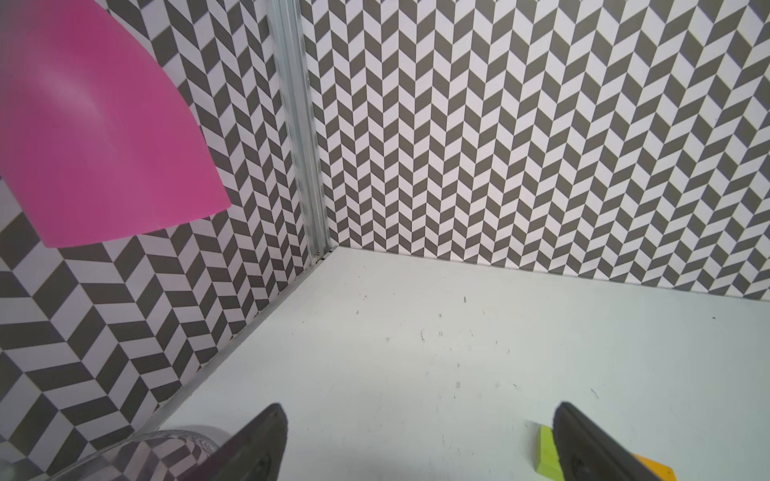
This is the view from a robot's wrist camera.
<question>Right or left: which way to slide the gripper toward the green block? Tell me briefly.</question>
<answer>The green block lies to the gripper's right.</answer>
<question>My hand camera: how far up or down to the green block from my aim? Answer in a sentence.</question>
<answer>In the wrist view, the vertical jog that puts the tool tip in line with the green block is 137 mm down.</answer>
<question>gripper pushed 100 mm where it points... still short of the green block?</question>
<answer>no</answer>
